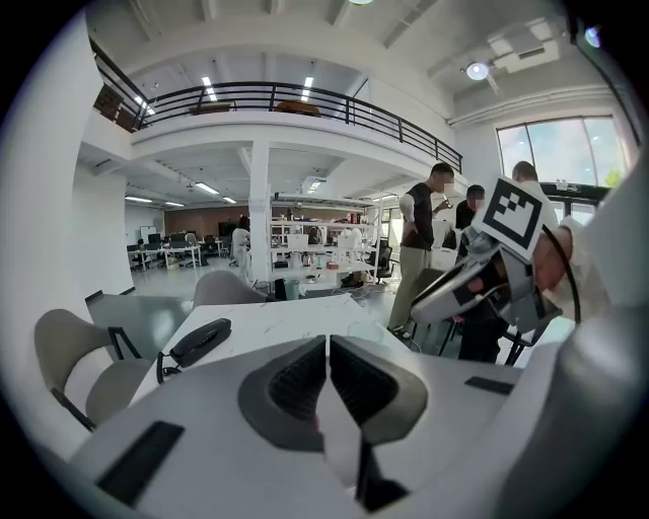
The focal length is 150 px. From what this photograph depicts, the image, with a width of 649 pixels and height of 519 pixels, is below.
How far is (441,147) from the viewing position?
2.942 m

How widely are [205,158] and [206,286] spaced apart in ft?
11.104

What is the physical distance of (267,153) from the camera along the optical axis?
1.884 meters

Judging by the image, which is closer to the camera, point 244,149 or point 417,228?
point 417,228

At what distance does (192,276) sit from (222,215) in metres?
2.605

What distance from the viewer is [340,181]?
13.298 ft

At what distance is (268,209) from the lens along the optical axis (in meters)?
2.128

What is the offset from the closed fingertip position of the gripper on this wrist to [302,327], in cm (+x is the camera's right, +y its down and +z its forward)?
(-7.6, 17.7, 37.3)

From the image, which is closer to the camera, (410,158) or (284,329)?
(284,329)

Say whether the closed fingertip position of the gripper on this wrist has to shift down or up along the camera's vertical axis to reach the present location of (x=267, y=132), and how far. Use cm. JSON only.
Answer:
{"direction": "up", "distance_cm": 193.7}

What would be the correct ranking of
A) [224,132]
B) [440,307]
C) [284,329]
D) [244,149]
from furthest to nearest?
[244,149] > [224,132] > [284,329] > [440,307]

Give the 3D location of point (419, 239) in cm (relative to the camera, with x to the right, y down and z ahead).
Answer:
(85.7, -17.6, 122.2)

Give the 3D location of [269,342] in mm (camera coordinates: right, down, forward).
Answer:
(-158, 243, 402)

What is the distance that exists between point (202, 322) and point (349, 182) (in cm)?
460.1

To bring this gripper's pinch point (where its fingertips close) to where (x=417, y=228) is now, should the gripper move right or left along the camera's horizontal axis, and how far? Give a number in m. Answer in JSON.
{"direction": "right", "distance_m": 0.817}

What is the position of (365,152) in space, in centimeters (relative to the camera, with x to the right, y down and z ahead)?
(72.5, -182.9, 224.1)

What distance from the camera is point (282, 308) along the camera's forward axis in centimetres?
60.0

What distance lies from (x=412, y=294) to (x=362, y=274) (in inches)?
70.85

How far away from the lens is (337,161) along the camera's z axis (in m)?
2.872

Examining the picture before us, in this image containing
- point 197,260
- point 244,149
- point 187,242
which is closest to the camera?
point 244,149

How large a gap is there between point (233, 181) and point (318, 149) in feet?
10.686

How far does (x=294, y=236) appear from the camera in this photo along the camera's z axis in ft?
7.725

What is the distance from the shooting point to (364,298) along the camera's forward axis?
2.549 meters

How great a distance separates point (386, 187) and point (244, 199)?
4.909 metres

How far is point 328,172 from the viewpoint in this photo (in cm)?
347.4

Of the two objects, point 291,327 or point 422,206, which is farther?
point 422,206

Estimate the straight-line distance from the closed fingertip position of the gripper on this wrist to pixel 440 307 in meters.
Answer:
0.125
